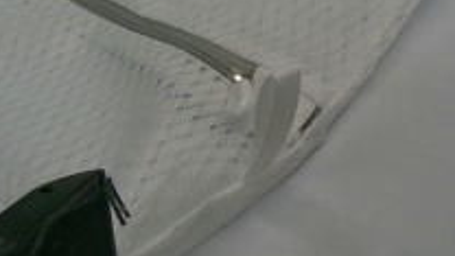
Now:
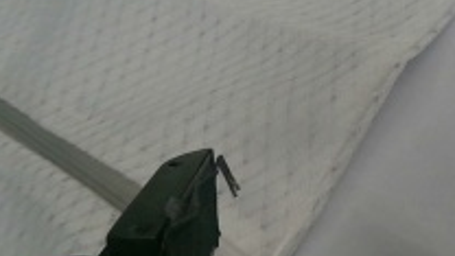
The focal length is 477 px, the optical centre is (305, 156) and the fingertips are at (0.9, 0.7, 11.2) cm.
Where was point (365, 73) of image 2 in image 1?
out of view
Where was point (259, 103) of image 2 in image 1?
out of view
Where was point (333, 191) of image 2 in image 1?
[381, 59]
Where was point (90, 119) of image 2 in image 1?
[179, 8]
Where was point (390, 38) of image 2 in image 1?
out of view
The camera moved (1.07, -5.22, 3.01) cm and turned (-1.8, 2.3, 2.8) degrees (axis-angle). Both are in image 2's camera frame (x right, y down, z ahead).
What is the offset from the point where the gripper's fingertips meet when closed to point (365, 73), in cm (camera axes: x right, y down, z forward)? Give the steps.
Match in image 1: out of view, so can't triangulate
Depth: about 16.1 cm
Right of the camera = (x - centre x) * depth / focal length = (365 - 305) * 16.1 / 477 = 2.0 cm
Down from the camera = (y - centre y) * depth / focal length = (73 - 156) * 16.1 / 477 = -2.8 cm
From the fingertips = (right, down, depth) - fingertips = (2.0, -2.8, 16.1) - (0.9, 0.7, 11.2) = (1.1, -3.5, 4.9) cm
Between the fingers? no
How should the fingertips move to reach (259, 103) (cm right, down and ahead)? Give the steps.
Match in image 1: out of view, so can't triangulate
Depth: about 16.0 cm
Right of the camera = (x - centre x) * depth / focal length = (259 - 305) * 16.0 / 477 = -1.5 cm
Down from the camera = (y - centre y) * depth / focal length = (103 - 156) * 16.0 / 477 = -1.8 cm
From the fingertips = (right, down, depth) - fingertips = (-1.5, -1.8, 16.0) - (0.9, 0.7, 11.2) = (-2.4, -2.5, 4.8) cm
Between the fingers? no
